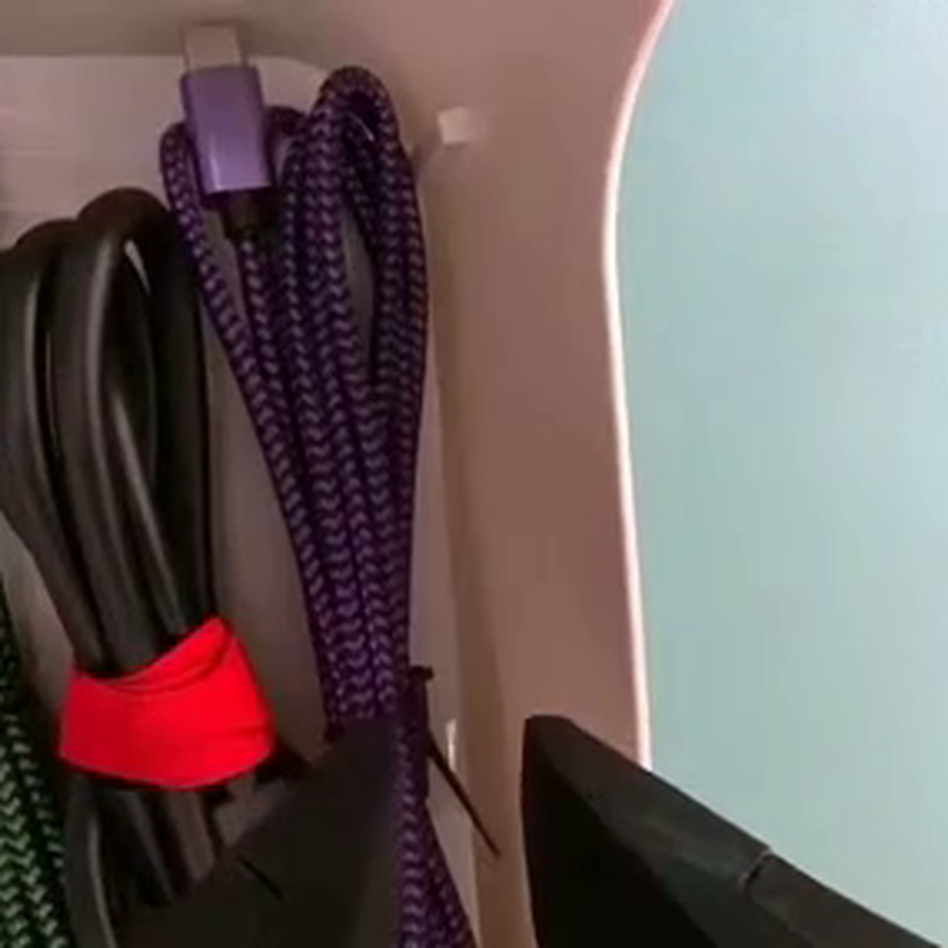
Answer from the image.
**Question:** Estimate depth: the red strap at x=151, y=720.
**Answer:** Approximately 137 mm.

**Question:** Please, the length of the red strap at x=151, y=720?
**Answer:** Approximately 26 mm.

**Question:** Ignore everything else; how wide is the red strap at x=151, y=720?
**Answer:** Approximately 17 mm.

